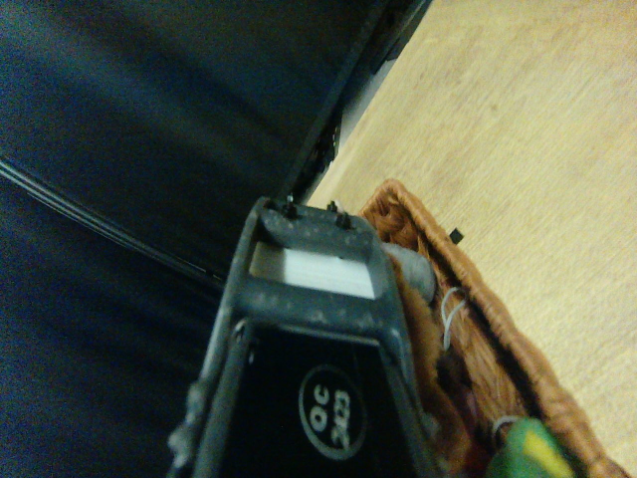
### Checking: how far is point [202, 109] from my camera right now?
Estimated at 54.9 cm.

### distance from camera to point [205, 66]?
Somewhere near 52.2 cm.

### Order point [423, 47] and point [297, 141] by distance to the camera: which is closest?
Point [423, 47] is in front.

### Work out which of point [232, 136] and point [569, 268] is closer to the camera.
That's point [569, 268].

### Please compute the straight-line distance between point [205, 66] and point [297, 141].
It comes to 22.2 cm.

